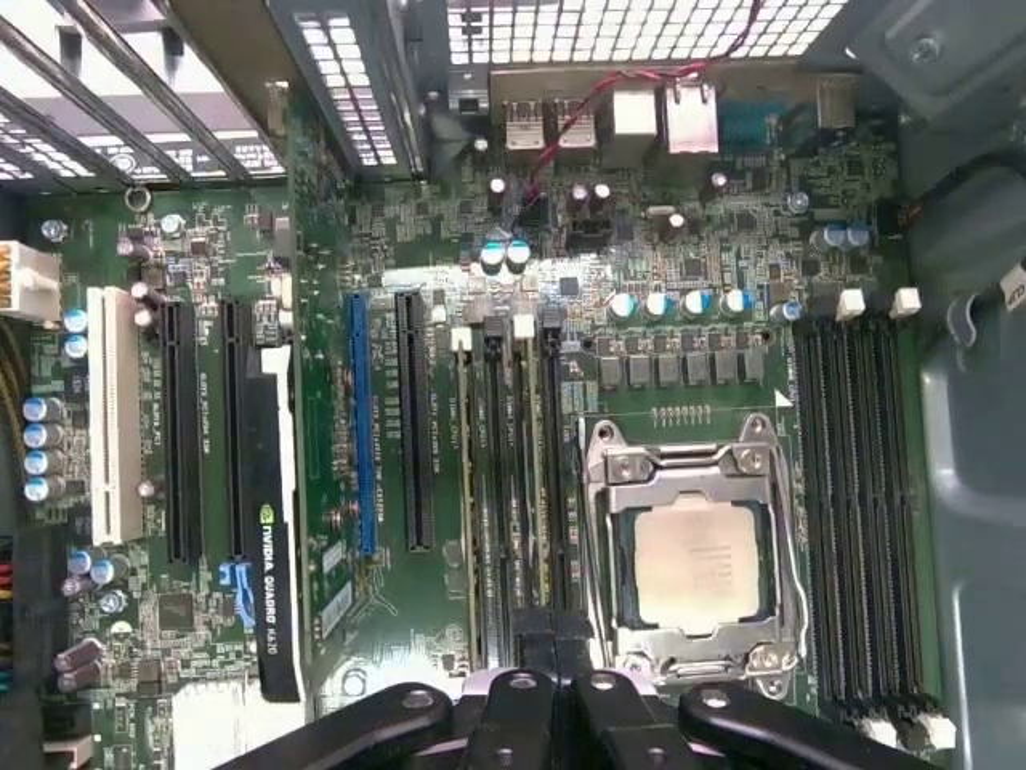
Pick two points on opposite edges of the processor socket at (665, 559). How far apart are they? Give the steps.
Physical size ≈ 7.5 cm
Endpoints: (586, 563), (794, 554)
Size in the image = sqrt((794 - 586)^2 + (563 - 554)^2) = 208 px
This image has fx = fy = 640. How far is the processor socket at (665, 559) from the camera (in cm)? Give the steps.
Distance from the camera = focal length * physical size / size in the image = 640 * 7.5 / 208 = 23.1 cm
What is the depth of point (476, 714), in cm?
10.3
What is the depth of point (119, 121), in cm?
18.0
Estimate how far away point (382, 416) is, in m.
0.227
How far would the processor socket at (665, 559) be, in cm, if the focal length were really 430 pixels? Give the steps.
Distance from the camera = focal length * physical size / size in the image = 430 * 7.5 / 208 = 15.5 cm
